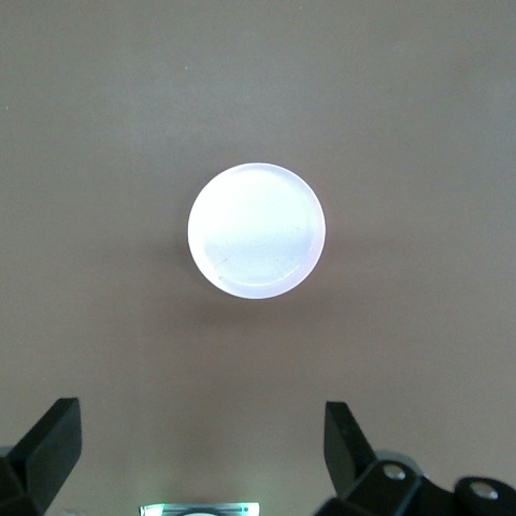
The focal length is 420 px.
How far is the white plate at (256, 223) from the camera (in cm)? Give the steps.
Actual size: about 18.4 cm
Opposite edges: (188, 231), (325, 231)
Apparent size = 325 - 188 = 137 px
Depth = focal length * actual size / apparent size = 420 * 18.4 / 137 = 56.4 cm
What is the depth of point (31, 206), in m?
0.569
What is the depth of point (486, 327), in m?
0.602
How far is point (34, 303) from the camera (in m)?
0.599
